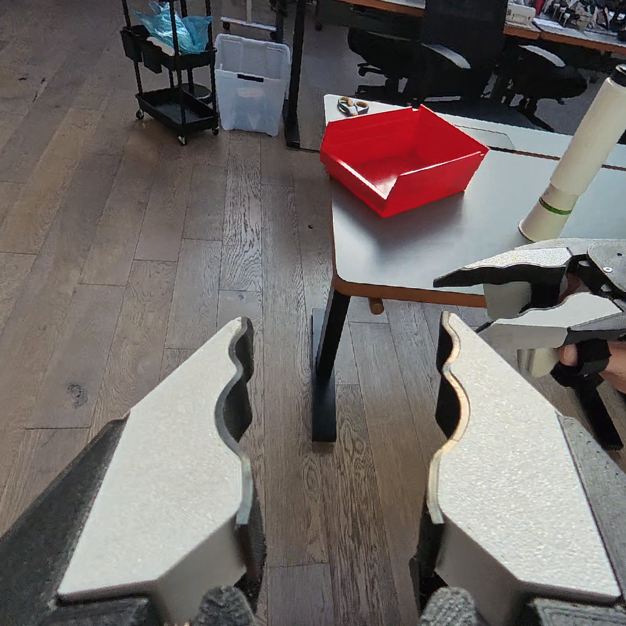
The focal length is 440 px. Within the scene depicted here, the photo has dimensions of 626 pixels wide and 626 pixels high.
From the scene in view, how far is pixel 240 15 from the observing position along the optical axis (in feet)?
13.55

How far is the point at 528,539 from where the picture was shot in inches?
2.44

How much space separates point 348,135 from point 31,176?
1745 mm

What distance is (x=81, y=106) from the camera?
2627 mm

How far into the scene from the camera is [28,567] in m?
0.07

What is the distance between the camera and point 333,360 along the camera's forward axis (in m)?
1.45

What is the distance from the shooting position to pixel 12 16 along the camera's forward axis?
332.9 centimetres

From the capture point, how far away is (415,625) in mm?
1024

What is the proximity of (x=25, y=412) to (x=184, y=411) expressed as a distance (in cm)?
149.4

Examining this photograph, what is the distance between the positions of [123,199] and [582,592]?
2.29m

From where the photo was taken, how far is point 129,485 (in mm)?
77

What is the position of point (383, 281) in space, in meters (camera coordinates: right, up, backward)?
(0.126, 0.049, -0.771)

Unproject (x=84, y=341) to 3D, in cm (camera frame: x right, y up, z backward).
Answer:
(-74.4, -10.7, -152.9)

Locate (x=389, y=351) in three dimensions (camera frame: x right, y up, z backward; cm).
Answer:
(29.6, -15.6, -166.2)

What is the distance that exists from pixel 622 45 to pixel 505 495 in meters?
3.00

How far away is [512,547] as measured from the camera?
0.06 meters
